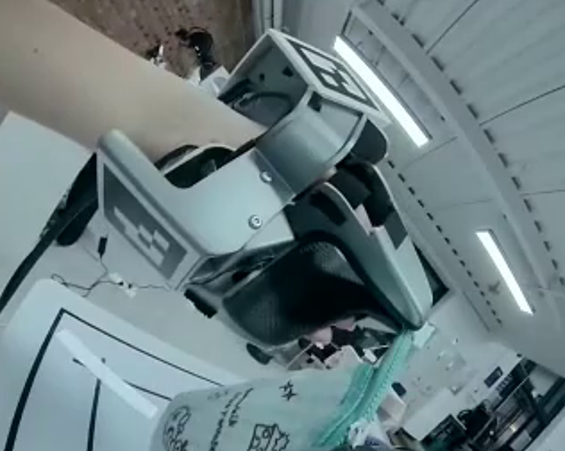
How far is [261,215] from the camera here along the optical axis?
110 mm

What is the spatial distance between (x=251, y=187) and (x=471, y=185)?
10.152ft

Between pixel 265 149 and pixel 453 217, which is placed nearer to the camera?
pixel 265 149

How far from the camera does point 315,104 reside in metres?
0.13

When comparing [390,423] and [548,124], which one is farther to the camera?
[390,423]

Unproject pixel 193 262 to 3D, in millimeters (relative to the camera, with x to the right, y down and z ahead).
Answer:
(-32, 12, 100)

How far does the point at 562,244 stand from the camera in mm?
1634

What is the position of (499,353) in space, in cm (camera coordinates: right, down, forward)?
(378.7, 204.8, 335.5)

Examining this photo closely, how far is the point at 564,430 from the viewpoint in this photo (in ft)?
7.81

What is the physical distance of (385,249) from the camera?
0.13 m

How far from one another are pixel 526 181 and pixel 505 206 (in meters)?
0.29

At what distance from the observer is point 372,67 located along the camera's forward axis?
2.20m

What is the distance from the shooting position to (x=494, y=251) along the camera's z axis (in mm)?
2117

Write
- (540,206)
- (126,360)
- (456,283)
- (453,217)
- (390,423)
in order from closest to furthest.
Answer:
(126,360) < (540,206) < (390,423) < (453,217) < (456,283)

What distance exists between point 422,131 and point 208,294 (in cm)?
249.0

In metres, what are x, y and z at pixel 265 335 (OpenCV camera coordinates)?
(-0.011, 0.058, 0.140)

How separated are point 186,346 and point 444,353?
357.9cm

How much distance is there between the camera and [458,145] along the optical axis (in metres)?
2.32

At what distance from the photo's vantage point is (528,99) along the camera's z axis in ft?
4.54

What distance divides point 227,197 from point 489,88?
235.9 centimetres

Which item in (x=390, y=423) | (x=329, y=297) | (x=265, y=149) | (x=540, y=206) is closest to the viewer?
(x=265, y=149)

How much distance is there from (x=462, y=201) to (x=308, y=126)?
11.036 feet

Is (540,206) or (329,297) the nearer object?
(329,297)
